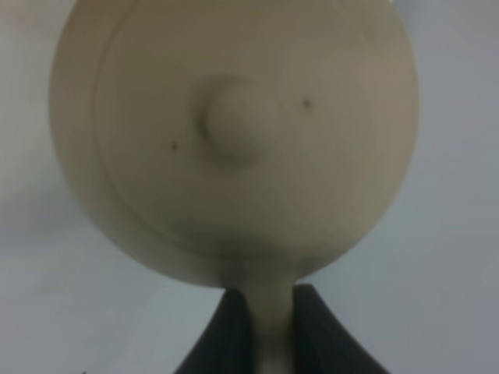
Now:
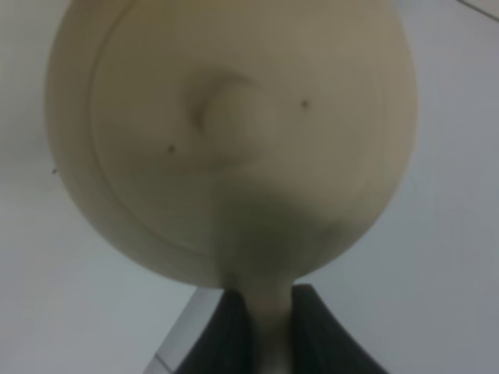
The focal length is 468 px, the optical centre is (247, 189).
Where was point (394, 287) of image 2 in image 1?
[489, 264]
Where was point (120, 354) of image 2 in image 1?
out of view
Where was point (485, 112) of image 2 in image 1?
out of view
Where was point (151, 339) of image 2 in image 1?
hidden
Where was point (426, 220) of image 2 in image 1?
out of view
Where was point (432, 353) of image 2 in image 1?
out of view
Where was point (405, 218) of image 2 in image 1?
[484, 189]
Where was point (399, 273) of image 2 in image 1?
[492, 248]
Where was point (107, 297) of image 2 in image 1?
[197, 322]
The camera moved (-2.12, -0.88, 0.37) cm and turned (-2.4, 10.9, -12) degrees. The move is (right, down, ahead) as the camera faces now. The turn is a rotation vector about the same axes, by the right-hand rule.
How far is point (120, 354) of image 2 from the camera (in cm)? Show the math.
Same point in image 1: out of view, so can't triangulate
Depth by eye ≈ 41.6 cm
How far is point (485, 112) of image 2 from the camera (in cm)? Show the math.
Same point in image 1: out of view, so can't triangulate
Depth by eye ≈ 32.9 cm
